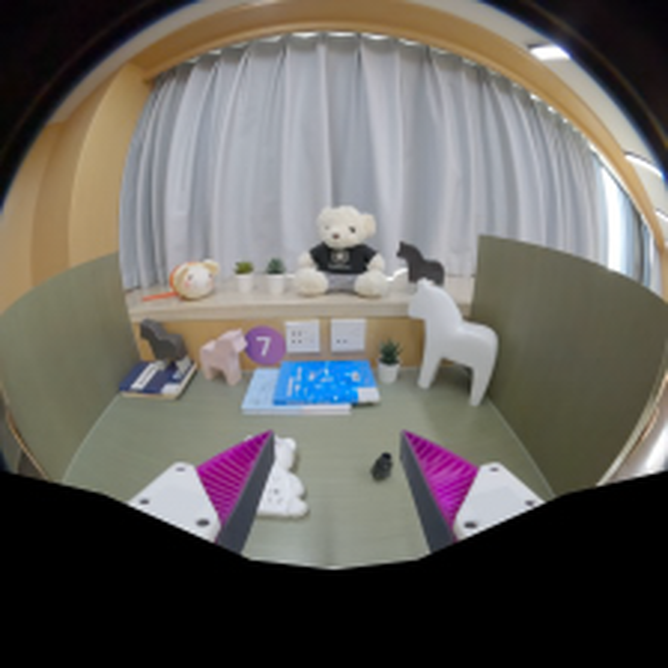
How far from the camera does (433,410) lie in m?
0.552

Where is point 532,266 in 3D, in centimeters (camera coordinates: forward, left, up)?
(38.9, -38.9, 13.0)

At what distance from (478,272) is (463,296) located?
140 millimetres

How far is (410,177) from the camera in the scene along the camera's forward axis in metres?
0.906

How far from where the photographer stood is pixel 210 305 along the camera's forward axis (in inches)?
25.26

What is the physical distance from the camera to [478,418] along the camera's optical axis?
508 millimetres

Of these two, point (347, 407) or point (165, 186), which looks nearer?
point (347, 407)

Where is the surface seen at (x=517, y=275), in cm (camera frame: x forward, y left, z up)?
(44.3, -38.8, 12.2)

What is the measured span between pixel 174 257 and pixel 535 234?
5.373 ft

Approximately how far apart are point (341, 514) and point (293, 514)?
7.4cm

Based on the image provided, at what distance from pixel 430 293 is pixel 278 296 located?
0.393m

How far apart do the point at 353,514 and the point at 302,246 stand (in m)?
0.890

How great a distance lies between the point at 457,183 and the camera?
3.009ft

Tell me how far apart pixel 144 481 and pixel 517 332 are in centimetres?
81.2

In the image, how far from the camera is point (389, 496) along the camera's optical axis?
0.356 meters

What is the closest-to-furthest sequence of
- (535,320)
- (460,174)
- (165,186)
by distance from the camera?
(535,320) → (165,186) → (460,174)

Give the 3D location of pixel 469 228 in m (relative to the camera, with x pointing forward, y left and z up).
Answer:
(1.000, -0.613, 0.476)

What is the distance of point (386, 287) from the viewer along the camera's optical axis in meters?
0.658

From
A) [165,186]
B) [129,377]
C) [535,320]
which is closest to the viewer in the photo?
[535,320]

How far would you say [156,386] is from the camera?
0.566 meters

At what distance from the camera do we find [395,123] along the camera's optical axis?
75.8 cm

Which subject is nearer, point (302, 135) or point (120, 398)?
point (120, 398)

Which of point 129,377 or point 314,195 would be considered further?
point 314,195
